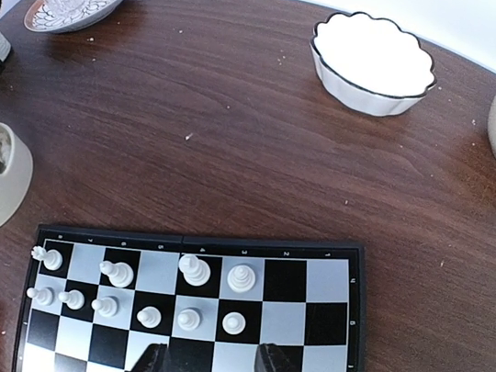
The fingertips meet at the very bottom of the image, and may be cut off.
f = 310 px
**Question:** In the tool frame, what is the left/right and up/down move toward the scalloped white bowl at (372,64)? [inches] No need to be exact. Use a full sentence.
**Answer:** The in-plane displacement from the gripper axis to the scalloped white bowl at (372,64) amounts to 7 inches right and 4 inches up.

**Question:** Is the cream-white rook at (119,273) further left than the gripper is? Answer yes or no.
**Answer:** Yes

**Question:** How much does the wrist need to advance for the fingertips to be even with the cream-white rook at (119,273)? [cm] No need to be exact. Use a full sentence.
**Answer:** Along where the gripper points, the separation between its tips and the cream-white rook at (119,273) is 11 centimeters.

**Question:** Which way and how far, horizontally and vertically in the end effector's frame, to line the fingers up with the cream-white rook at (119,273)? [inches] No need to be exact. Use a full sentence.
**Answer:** To center the cream-white rook at (119,273) on the tool axis, the gripper moves 3 inches left and 2 inches down.

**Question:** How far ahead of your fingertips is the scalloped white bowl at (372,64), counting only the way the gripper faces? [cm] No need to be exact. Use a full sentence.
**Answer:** Projected onto the approach axis, the distance from the fingertips to the scalloped white bowl at (372,64) comes to 28 centimeters.

